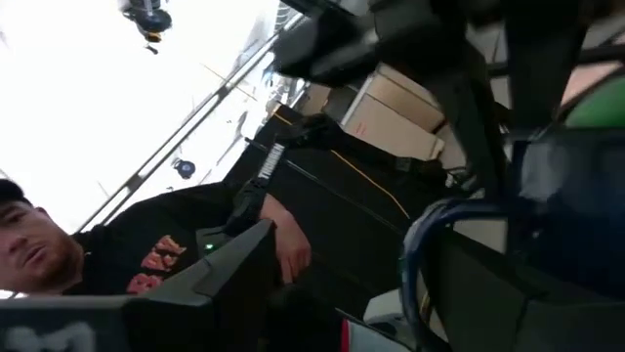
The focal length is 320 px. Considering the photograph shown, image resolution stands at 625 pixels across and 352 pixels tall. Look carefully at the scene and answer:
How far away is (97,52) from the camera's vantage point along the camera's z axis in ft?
7.95

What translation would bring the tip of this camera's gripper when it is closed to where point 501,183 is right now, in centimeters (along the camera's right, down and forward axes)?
(6.4, -1.7, 1.5)

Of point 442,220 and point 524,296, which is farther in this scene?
point 442,220

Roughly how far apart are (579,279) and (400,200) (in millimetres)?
2676

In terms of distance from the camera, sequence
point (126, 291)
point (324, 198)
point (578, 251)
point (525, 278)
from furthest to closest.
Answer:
point (324, 198), point (126, 291), point (578, 251), point (525, 278)

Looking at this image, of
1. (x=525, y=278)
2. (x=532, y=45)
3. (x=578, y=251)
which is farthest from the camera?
(x=532, y=45)

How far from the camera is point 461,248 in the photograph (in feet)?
0.26

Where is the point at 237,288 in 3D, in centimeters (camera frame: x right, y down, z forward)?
(-1.7, 2.4, 6.9)

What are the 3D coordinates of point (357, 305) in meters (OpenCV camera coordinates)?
(0.324, 0.929, 2.313)

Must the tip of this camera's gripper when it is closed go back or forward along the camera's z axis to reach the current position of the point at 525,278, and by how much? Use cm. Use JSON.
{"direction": "back", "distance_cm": 4.5}

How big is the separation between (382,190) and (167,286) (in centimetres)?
267.4

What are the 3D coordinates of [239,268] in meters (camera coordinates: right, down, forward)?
(-0.016, 0.020, 0.070)

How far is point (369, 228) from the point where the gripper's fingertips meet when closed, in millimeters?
2493

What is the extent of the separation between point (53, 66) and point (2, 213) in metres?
2.23

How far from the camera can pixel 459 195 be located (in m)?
0.76

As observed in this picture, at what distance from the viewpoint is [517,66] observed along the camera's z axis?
0.11 m

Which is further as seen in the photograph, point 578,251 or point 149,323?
point 578,251

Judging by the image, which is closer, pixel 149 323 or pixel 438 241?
pixel 149 323

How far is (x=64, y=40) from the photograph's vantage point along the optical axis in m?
2.18

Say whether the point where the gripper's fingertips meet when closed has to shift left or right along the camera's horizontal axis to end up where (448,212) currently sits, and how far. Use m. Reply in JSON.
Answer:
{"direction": "right", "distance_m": 0.029}

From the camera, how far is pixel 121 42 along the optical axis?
2.59 metres

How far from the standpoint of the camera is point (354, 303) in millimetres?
2311

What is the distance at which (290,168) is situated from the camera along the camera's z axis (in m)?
2.57

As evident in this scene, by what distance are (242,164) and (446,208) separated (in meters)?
2.42

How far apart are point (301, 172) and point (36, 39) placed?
1964 mm

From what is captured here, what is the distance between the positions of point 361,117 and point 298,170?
1.22 metres

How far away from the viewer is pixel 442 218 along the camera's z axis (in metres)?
0.09
